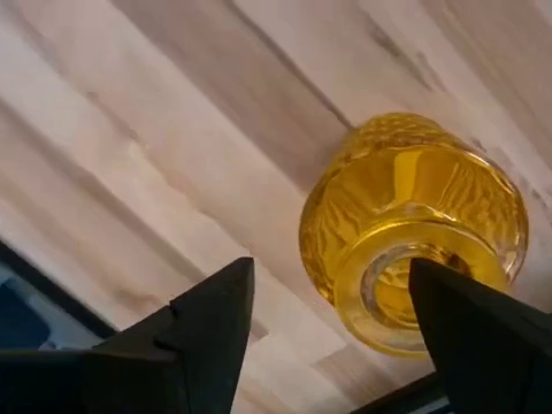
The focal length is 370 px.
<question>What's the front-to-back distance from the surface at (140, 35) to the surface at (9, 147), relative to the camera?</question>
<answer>about 0.048m</answer>
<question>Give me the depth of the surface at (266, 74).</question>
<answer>about 0.181m</answer>
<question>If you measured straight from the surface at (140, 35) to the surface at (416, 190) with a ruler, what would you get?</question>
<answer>about 0.158m</answer>
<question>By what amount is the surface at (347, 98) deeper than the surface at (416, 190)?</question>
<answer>about 0.075m</answer>
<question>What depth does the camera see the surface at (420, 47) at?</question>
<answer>about 0.160m</answer>
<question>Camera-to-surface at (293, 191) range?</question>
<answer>about 0.204m</answer>
